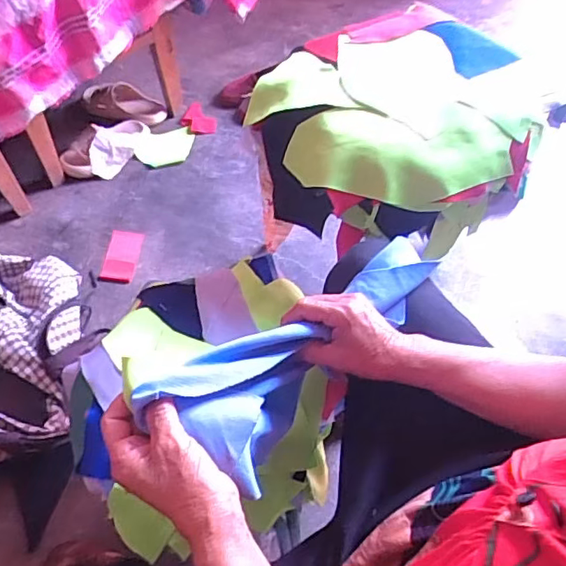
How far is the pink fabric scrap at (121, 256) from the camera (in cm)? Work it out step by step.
Edges: (129, 231), (113, 282)
Real size ≈ 11.5 cm
Apparent size = √((129 - 113)² + (282 - 231)²) = 53 px
Focal length ≈ 560 px
Distance = focal length × real size / apparent size = 560 × 11.5 / 53 = 121.5 cm
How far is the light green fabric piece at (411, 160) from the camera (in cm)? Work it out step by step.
Edges: (283, 163), (510, 157)
Real size ≈ 28.3 cm
Apparent size = √((510 - 283)² + (163 - 157)²) = 227 px
Distance = focal length × real size / apparent size = 560 × 28.3 / 227 = 69.8 cm
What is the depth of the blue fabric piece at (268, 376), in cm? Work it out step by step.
Edges: (404, 238), (217, 465)
Real size ≈ 27.6 cm
Apparent size = √((404 - 217)² + (465 - 238)²) = 294 px
Distance = focal length × real size / apparent size = 560 × 27.6 / 294 = 52.6 cm
